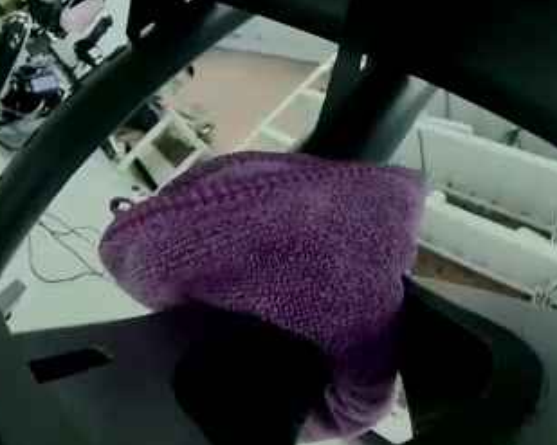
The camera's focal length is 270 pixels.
Seen from the camera, the spot at (381,173) lies at a depth of 9.1 cm.
From the lens, the spot at (294,11) is about 15.0 cm away.
The spot at (485,303) sits 6.9 cm from the camera.
The distance from the spot at (193,247) to the spot at (228,94) is 404.2 cm.
The direct distance between the spot at (294,11) and the spot at (352,208) works out to 15.0 cm.
